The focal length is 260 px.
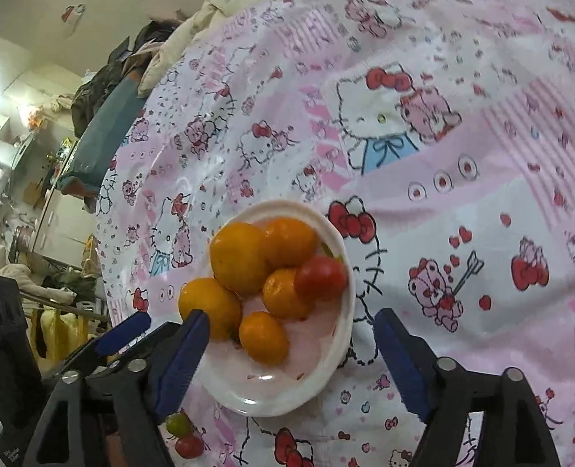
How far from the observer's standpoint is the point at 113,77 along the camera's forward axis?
1.975 ft

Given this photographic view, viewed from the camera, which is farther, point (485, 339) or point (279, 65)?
point (279, 65)

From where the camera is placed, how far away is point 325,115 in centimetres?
26.3

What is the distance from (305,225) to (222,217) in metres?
0.13

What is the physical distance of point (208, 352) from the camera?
24.5cm

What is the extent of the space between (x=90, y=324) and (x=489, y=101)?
92.37 inches

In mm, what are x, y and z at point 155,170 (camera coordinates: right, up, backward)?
(-233, 113, -409)

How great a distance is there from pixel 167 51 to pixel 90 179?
0.51 meters

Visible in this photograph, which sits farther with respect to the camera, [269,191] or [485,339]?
[269,191]

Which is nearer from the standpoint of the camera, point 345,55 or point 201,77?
point 345,55

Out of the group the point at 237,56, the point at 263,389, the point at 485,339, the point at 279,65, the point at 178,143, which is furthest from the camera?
the point at 237,56

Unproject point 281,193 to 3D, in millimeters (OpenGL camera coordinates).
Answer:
(-6, 41, -265)

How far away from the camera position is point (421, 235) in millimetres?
159

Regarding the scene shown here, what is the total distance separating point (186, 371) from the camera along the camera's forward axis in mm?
81

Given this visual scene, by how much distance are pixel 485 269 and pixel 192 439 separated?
1.076ft

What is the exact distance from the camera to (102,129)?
48.7 cm

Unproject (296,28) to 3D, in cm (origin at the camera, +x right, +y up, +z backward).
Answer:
(1.2, 31.3, -30.3)

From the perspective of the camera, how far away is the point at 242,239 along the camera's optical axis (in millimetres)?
222

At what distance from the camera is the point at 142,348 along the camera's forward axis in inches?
5.05

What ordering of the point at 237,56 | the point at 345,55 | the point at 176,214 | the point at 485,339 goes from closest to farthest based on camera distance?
the point at 485,339, the point at 345,55, the point at 176,214, the point at 237,56

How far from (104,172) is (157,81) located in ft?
1.22

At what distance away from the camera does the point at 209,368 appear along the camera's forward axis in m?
0.23

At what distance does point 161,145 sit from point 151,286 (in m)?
0.30
